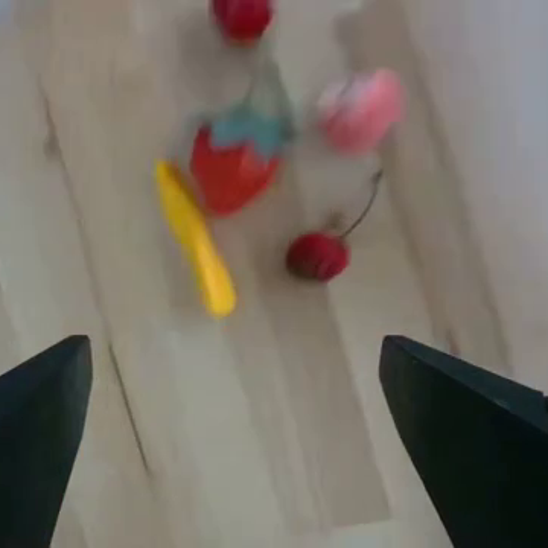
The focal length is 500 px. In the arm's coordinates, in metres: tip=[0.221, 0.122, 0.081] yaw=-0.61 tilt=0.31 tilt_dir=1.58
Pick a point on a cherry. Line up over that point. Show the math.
Cherry: pixel (317, 254)
Spot straight below the gripper: (272, 293)
Error right in the image ≈ 0.017 m
Error up in the image ≈ 0.017 m
Image right, in the arm's axes = (cos(yaw), sin(yaw)) = (cos(-0.61), sin(-0.61)) = (0.820, -0.573)
Image up, in the arm's axes = (-sin(yaw), cos(yaw)) = (0.573, 0.820)
Move = error right × image right + error up × image up = 0.017 × (0.820, -0.573) + 0.017 × (0.573, 0.820) = (0.024, 0.004) m
Target = tip + move = (0.221, 0.122) + (0.024, 0.004) = (0.245, 0.126) m
Length of the move = √(0.024² + 0.004²) = 0.024 m
Lined up before moving (within 0.02 m)? 0.024 ≥ 0.02, so no
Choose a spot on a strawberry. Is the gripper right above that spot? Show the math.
Strawberry: pixel (233, 165)
Spot straight below the gripper: (272, 293)
Error right in the image ≈ -0.012 m
Error up in the image ≈ 0.048 m
Image right, in the arm's axes = (cos(yaw), sin(yaw)) = (cos(-0.61), sin(-0.61)) = (0.820, -0.573)
Image up, in the arm's axes = (-sin(yaw), cos(yaw)) = (0.573, 0.820)
Move = error right × image right + error up × image up = -0.012 × (0.820, -0.573) + 0.048 × (0.573, 0.820) = (0.018, 0.046) m
Target = tip + move = (0.221, 0.122) + (0.018, 0.046) = (0.239, 0.168) m
Length of the move = √(0.018² + 0.046²) = 0.049 m
Lined up (within 0.02 m)? 0.049 ≥ 0.02, so no
